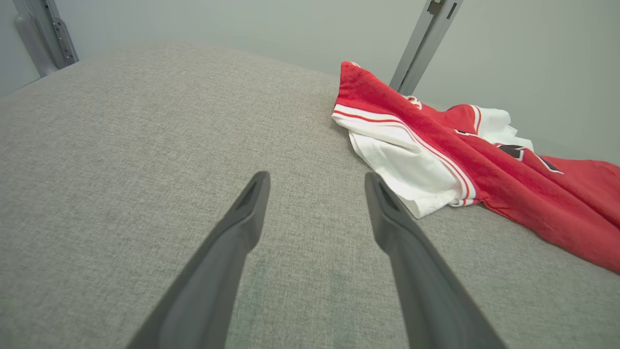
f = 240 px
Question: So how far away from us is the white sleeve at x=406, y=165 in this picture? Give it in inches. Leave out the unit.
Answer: 8.3

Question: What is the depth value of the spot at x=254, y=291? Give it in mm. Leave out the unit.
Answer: 134

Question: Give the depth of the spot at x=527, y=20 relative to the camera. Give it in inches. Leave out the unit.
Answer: 20.9

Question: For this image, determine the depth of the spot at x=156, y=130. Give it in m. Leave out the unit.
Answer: 0.202

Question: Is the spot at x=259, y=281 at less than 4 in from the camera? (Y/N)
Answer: N.

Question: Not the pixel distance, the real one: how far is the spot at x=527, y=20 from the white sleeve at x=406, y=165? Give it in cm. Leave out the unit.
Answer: 64.1

